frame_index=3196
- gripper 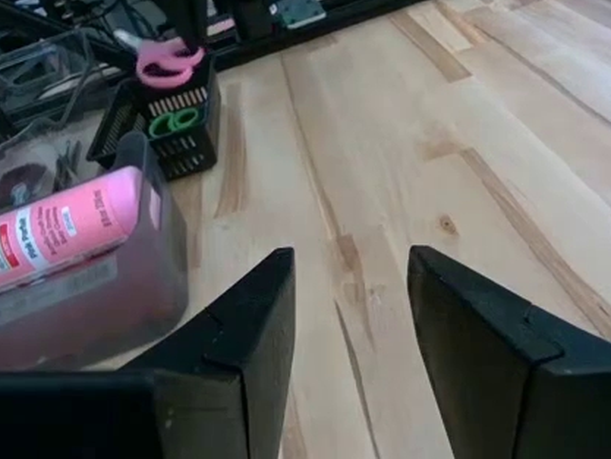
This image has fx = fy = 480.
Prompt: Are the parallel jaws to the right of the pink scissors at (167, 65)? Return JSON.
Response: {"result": true}

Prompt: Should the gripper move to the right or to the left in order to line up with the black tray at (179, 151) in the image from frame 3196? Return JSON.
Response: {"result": "left"}

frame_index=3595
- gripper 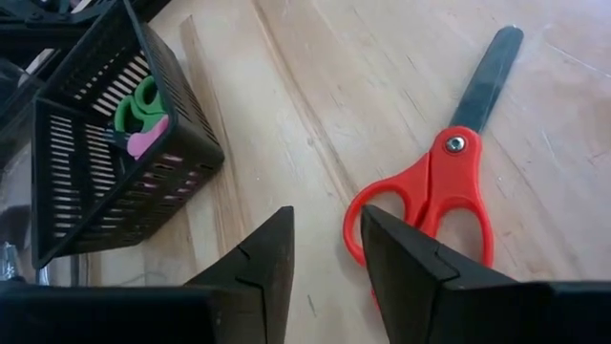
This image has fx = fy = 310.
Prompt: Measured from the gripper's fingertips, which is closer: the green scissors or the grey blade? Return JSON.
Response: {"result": "grey blade"}

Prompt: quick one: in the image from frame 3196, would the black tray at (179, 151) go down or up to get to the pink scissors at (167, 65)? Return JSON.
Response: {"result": "up"}

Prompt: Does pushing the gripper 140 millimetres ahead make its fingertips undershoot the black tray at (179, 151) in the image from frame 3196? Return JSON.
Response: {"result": true}

